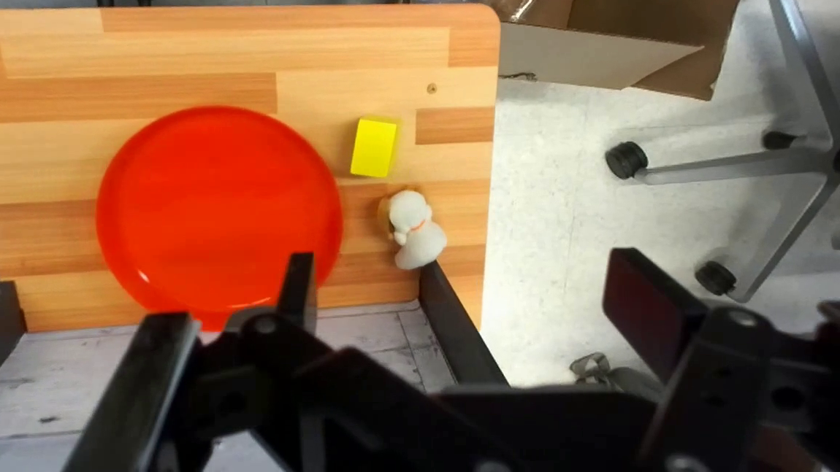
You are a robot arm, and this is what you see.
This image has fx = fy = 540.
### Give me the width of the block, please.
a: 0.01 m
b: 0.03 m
b

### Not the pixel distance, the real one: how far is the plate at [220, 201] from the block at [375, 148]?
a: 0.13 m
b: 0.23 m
a

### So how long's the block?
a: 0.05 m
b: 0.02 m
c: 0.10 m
a

